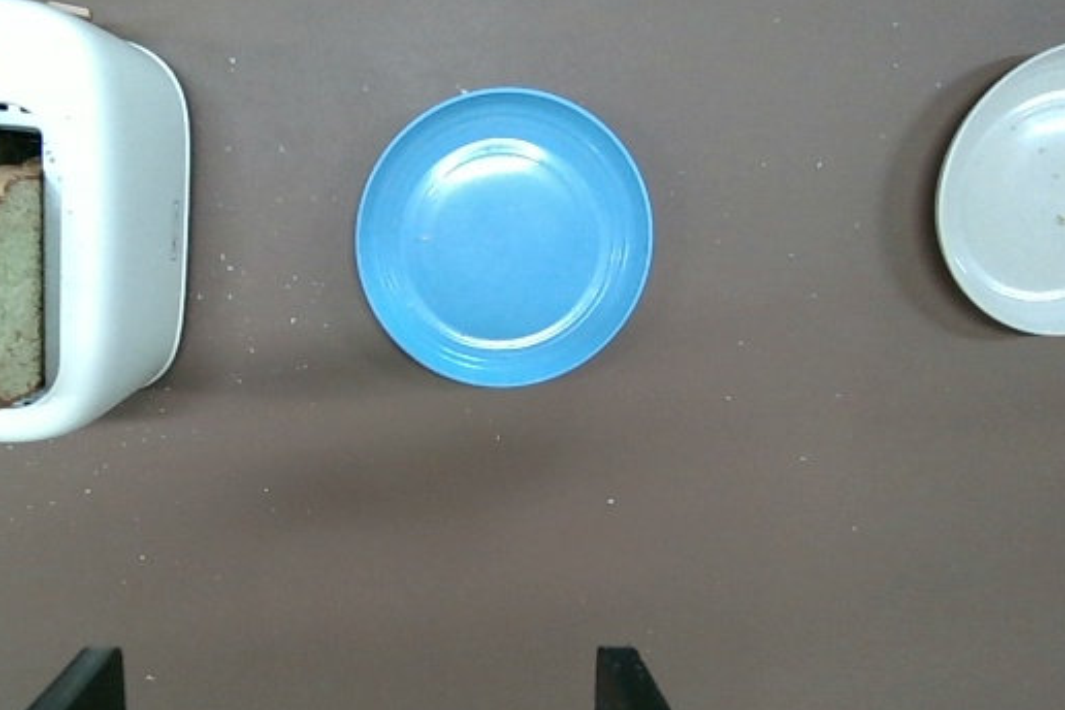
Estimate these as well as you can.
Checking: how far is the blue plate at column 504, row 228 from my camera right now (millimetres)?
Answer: 547
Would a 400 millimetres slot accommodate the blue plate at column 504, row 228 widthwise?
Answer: yes
